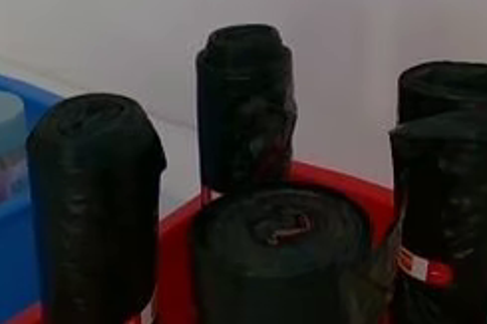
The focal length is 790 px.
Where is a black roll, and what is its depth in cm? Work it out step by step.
Pixel: (245, 106)
Endpoints: (197, 109), (295, 109)
Size in the image = 295 - 197 = 98 px
True size ~ 4.1 cm
Depth = focal length * true size / size in the image = 790 * 4.1 / 98 = 33.1 cm
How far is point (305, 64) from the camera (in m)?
0.520
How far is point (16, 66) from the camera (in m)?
0.698
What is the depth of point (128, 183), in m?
0.241
